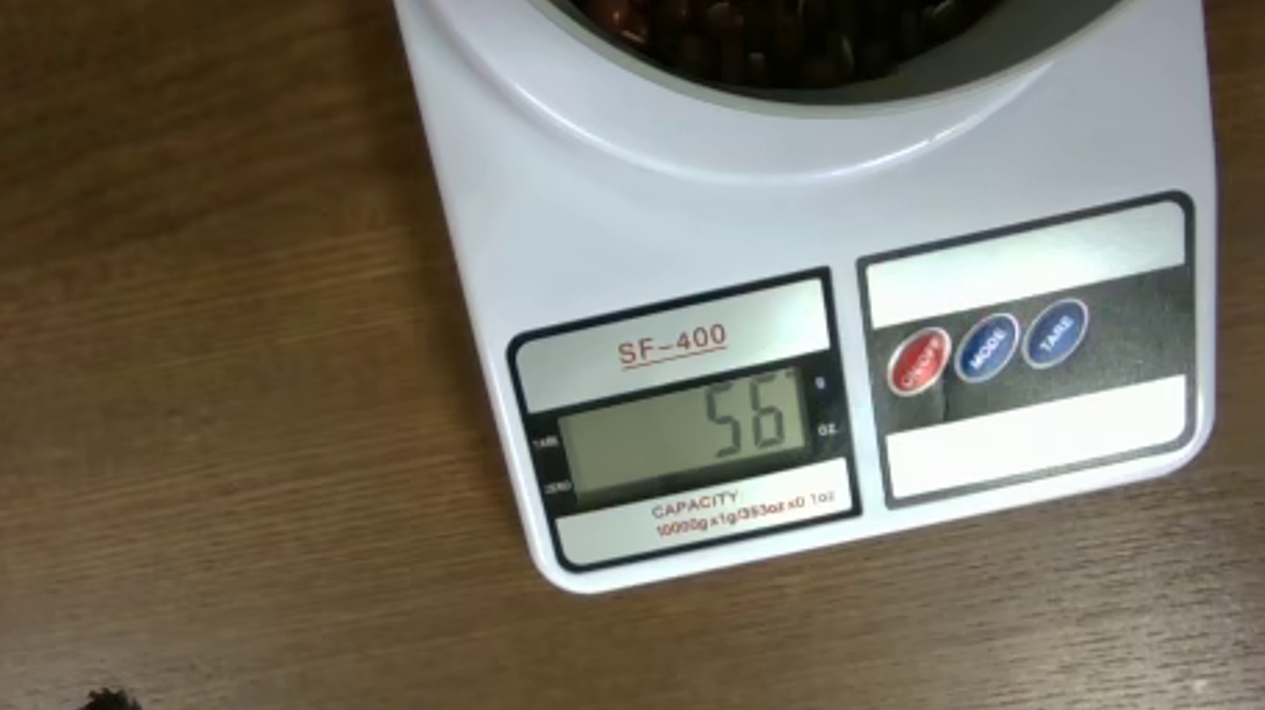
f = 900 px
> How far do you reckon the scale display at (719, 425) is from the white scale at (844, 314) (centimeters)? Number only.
3
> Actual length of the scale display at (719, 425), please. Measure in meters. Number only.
0.05
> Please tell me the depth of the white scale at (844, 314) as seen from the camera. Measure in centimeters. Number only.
19
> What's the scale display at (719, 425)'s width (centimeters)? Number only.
2
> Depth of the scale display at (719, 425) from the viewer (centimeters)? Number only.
19
